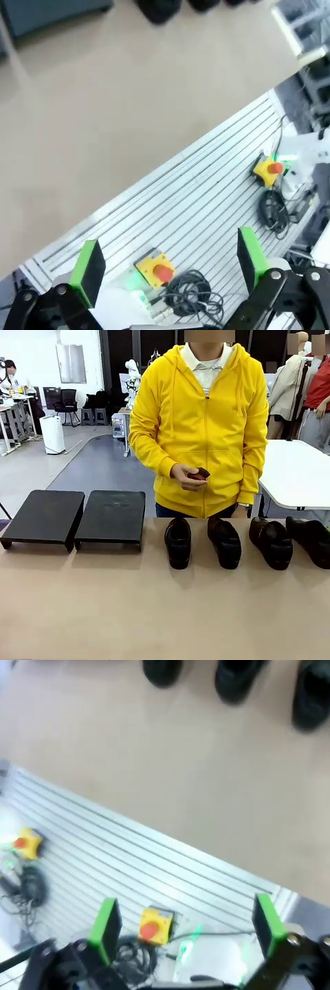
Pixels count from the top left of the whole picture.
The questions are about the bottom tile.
The surface at (324, 769) and the shoes @ (315, 691): distance?
(A) 149 mm (B) 321 mm

A

The surface at (65, 776) and the surface at (184, 881): distance?
(A) 210 mm (B) 112 mm (C) 397 mm

C

The surface at (148, 692) and the surface at (158, 876): distance?
(A) 65 mm (B) 124 mm (C) 452 mm (D) 237 mm

C

The surface at (130, 932) and the surface at (105, 830): distance?
(A) 303 mm (B) 469 mm

A

